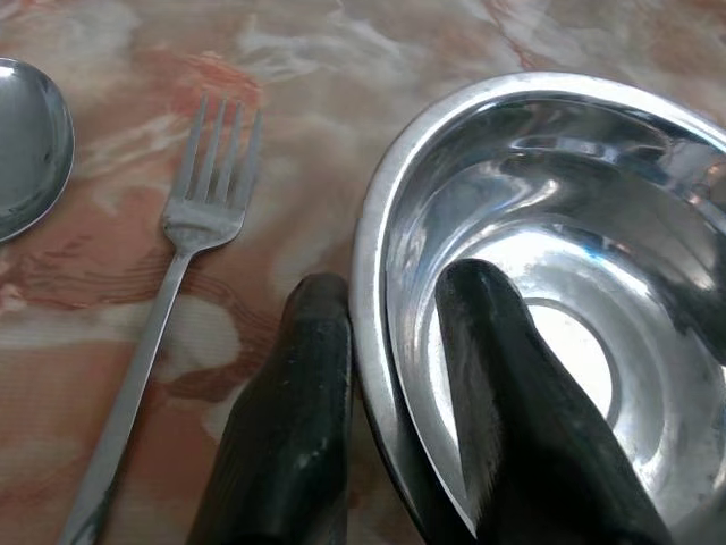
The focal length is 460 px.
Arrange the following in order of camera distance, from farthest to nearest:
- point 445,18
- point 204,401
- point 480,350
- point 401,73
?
point 445,18
point 401,73
point 204,401
point 480,350

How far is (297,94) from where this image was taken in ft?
0.591

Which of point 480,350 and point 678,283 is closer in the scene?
point 480,350

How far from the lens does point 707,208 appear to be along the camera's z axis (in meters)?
0.142

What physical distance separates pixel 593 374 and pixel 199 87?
0.563 feet

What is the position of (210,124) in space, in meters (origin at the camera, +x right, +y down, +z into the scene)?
(-0.055, -0.051, 0.160)

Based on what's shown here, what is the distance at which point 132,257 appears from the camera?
4.96 inches

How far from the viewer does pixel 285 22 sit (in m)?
0.205

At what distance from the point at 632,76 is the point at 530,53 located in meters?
0.067

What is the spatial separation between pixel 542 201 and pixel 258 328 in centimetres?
10.4

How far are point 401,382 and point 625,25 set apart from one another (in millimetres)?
329

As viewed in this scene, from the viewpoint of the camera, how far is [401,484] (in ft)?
0.237

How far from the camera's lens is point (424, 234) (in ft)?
0.464

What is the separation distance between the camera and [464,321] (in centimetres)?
8.1

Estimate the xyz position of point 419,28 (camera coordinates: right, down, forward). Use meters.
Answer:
(0.026, -0.123, 0.231)

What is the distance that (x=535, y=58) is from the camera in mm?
247

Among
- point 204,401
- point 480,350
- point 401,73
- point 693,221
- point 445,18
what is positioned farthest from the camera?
point 445,18

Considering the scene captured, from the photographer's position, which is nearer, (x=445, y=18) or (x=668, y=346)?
(x=668, y=346)

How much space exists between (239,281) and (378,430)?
0.070m

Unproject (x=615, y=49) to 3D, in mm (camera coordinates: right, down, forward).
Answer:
(152, -135, 278)

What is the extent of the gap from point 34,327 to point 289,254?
6.7 centimetres

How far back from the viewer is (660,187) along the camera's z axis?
149 mm

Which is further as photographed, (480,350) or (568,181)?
(568,181)
